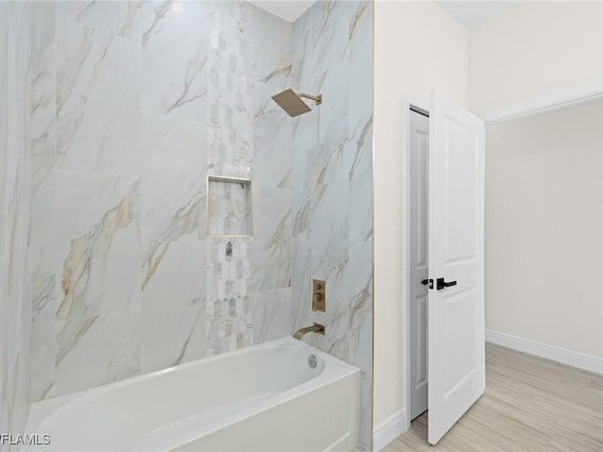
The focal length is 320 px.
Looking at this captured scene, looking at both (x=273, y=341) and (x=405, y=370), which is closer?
(x=405, y=370)

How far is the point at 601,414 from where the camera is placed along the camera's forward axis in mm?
2061

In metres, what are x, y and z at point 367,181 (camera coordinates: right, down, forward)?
(0.39, -0.26, 1.87)

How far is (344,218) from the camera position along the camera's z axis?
2028 millimetres

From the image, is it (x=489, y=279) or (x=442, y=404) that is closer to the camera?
(x=442, y=404)

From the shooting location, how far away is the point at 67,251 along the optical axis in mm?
1678

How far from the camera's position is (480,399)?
2.29 metres

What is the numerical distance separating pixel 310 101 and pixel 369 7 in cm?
67

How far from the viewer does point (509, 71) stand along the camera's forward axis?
229cm

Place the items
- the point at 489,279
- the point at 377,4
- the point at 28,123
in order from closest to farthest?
the point at 28,123 < the point at 377,4 < the point at 489,279

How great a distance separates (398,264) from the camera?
1983 mm

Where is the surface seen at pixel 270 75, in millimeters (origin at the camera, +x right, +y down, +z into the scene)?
(-227, -1111, 2400)

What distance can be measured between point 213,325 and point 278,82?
5.92 ft

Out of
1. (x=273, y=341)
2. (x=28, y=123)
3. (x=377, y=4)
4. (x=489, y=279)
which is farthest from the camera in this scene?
(x=489, y=279)

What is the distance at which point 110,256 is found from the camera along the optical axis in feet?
5.84

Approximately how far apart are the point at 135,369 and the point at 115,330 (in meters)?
0.26

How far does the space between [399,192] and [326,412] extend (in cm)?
133

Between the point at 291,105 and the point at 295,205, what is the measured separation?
724mm

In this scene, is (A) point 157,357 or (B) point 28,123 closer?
(B) point 28,123

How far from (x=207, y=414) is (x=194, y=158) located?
1556 millimetres

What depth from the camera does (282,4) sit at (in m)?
2.30

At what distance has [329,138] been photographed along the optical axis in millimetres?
2149

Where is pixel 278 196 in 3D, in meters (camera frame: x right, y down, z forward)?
(-0.17, -0.22, 2.43)
